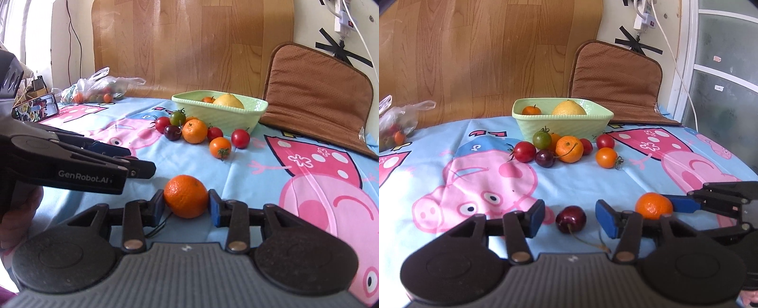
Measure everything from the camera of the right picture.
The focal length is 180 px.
how far away is the blue cartoon-print tablecloth near column 587, row 179 from the camera in this shot
(Unit: centimeters) Reply in plain English. It's about 21.3 cm away.
Distance of the blue cartoon-print tablecloth near column 587, row 179 relative to the spot at pixel column 662, row 156, in centimeters? Reply in plain English. About 16.3 cm apart.
Estimate the camera's range to the spot at pixel column 665, row 138. (Unit: centimeters) Reply in plain English. 37.1 cm from the camera.
i need the depth for the spot at pixel column 662, row 156
(Unit: centimeters) Reply in plain English. Approximately 28.8 cm.
What's the z-distance of the spot at pixel column 636, row 130 from the camera, in centimeters? Reply in plain English. It's about 39.7 cm away.
